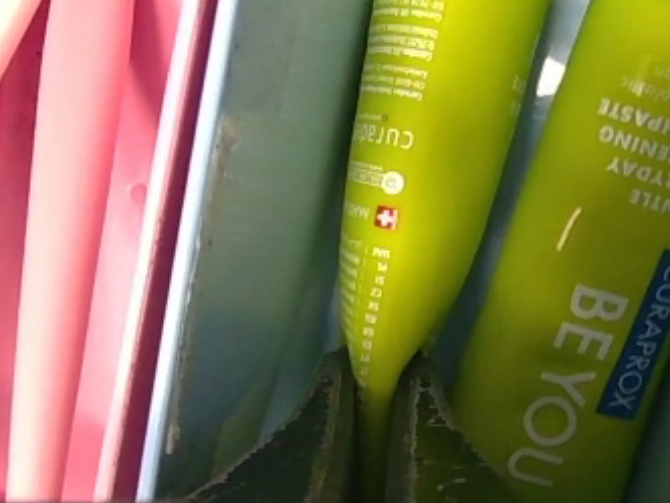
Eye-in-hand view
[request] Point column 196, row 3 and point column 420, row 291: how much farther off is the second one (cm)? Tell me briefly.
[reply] Point column 420, row 291 is farther by 3.3 cm.
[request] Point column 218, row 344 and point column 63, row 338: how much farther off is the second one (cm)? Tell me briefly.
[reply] Point column 63, row 338 is farther by 2.4 cm.
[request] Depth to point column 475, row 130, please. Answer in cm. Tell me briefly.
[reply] 12.4 cm, roughly.
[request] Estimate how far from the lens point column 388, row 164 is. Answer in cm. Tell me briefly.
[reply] 12.6 cm from the camera.
